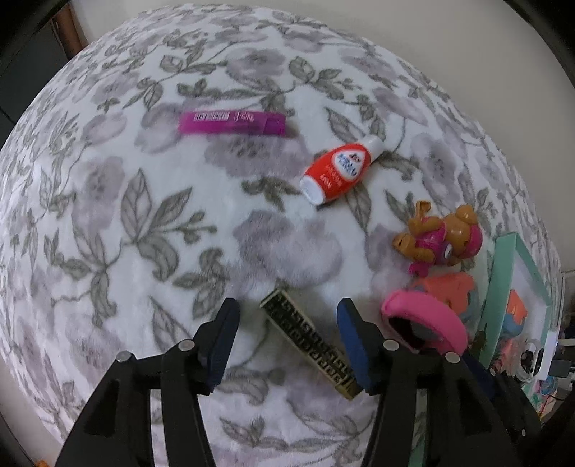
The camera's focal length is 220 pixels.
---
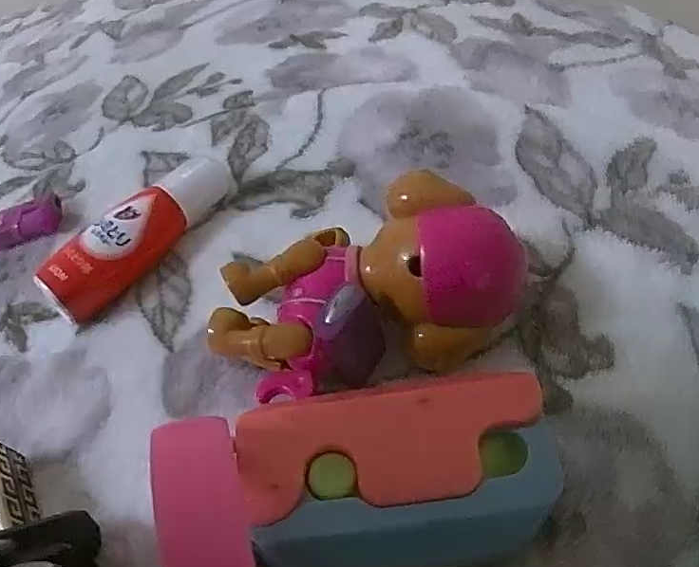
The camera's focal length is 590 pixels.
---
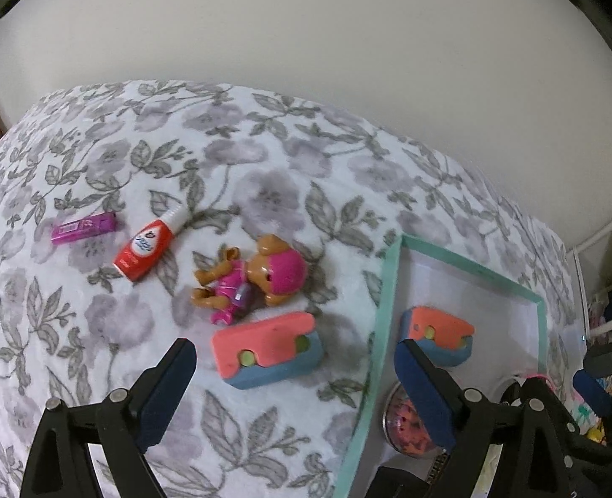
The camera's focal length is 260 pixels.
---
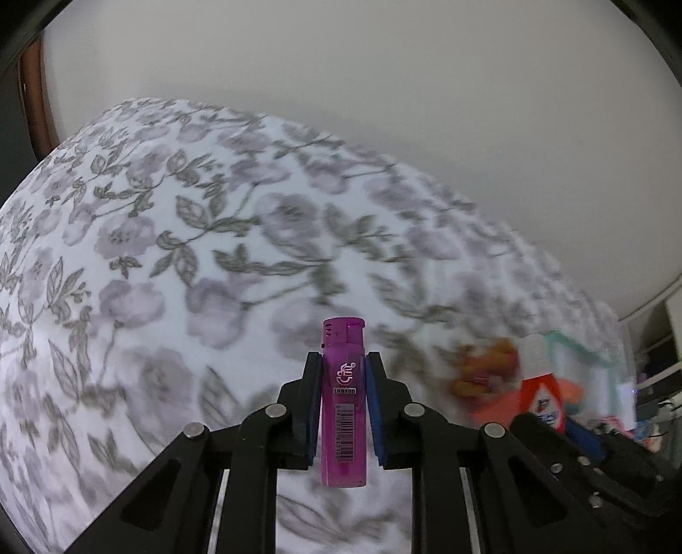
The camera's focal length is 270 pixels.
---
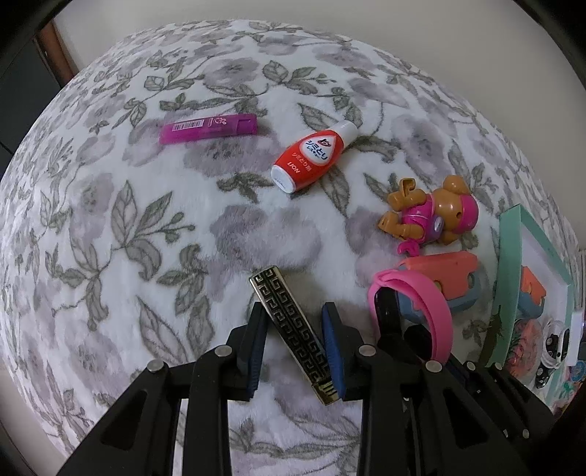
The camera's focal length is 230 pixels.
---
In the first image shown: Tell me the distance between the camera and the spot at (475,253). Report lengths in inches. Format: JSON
{"answer_in": 4.9}

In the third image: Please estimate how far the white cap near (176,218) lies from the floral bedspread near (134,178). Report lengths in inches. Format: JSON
{"answer_in": 3.6}

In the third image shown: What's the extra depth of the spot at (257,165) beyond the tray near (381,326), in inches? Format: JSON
{"answer_in": 2.6}

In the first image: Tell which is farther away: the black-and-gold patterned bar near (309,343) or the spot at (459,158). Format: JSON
{"answer": "spot at (459,158)"}

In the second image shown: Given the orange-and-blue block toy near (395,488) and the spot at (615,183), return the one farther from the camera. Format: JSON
{"answer": "spot at (615,183)"}

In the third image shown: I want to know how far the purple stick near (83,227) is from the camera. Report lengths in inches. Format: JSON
{"answer_in": 6.9}

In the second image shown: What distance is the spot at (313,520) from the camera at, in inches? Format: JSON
{"answer_in": 4.3}

